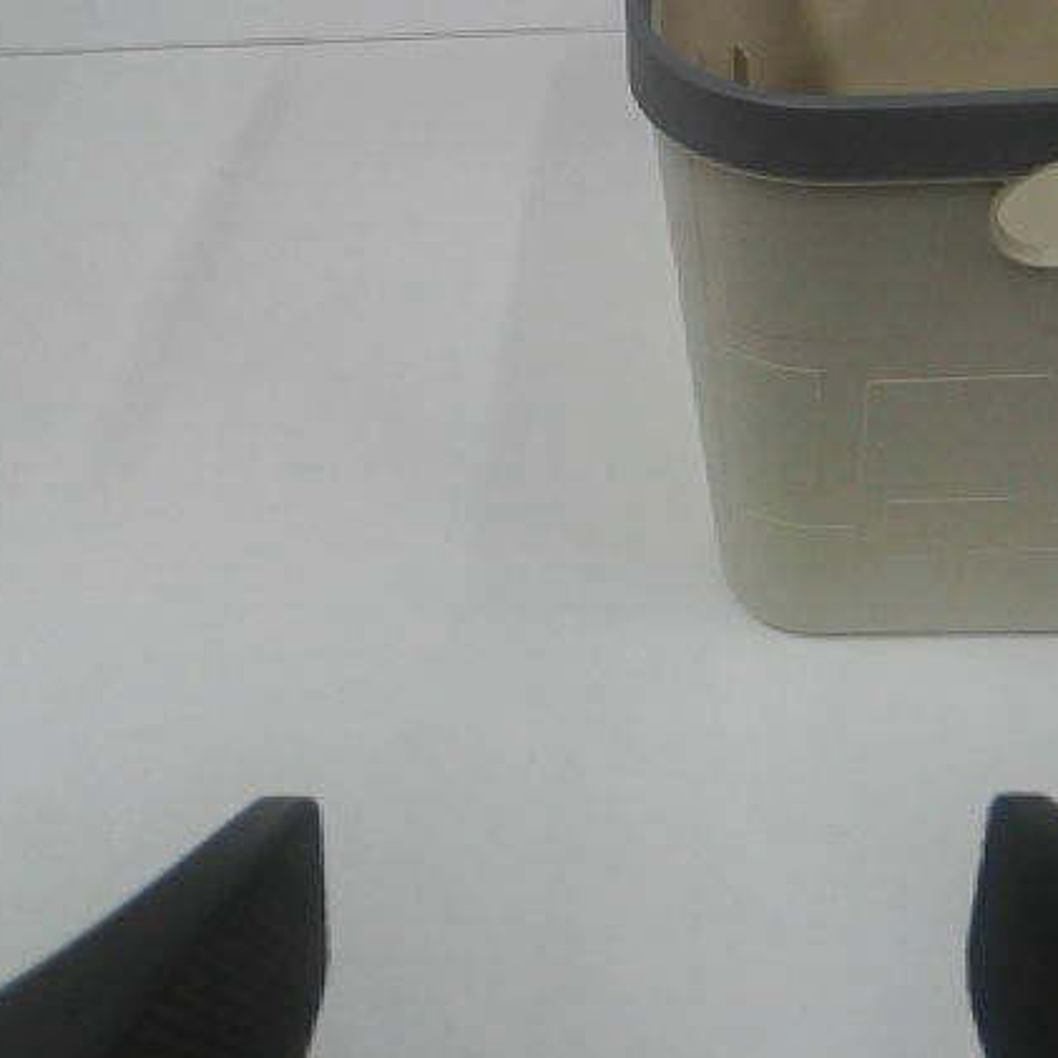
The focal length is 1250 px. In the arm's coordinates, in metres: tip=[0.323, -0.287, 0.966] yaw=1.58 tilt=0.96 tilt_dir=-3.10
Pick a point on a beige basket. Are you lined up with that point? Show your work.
Beige basket: at (1024, 428)
Spot straight below the gripper: below the image
Gap right in the image ~ 0.100 m
Gap up in the image ~ 0.178 m
Image right, in the arm's axes = (cos(yaw), sin(yaw)) = (cos(1.58), sin(1.58)) = (-0.009, 1.000)
Image up, in the arm's axes = (-sin(yaw), cos(yaw)) = (-1.000, -0.009)
Move = gap right * image right + gap up * image up = 0.100 * (-0.009, 1.000) + 0.178 * (-1.000, -0.009) = (-0.179, 0.098) m
New position = tip + move = (0.323, -0.287) + (-0.179, 0.098) = (0.144, -0.189) m
Distance to move = sqrt((-0.179)**2 + 0.098**2) = 0.204 m
Lined up (within 0.02 m)? 0.204 >= 0.02, so no
